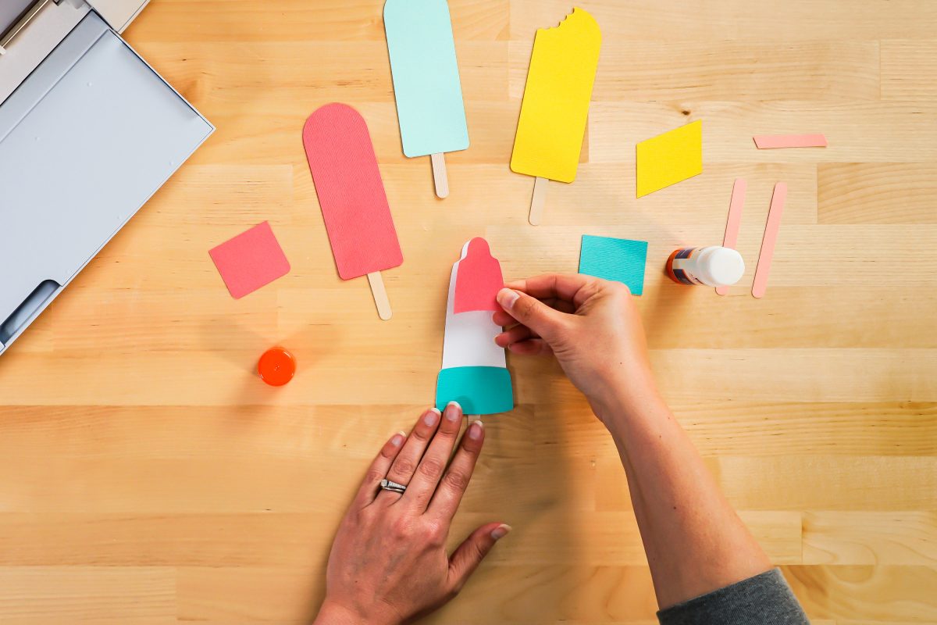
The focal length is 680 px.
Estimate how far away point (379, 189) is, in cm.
52.1
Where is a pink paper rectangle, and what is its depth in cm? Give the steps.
Position in the image: (250, 261)
Edges: (221, 276), (279, 244)
Apparent span = √((279 - 221)² + (276 - 244)²) = 66 px
Actual span ≈ 5.1 cm
Depth = focal length × actual span / apparent span = 680 × 5.1 / 66 = 52.5 cm
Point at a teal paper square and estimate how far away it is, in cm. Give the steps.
Position in the image: (614, 261)
Edges: (582, 249), (643, 270)
Apparent span = √((643 - 582)² + (270 - 249)²) = 65 px
Actual span ≈ 5.0 cm
Depth = focal length × actual span / apparent span = 680 × 5.0 / 65 = 52.3 cm
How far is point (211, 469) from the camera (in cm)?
52.4
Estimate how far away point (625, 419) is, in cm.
47.2
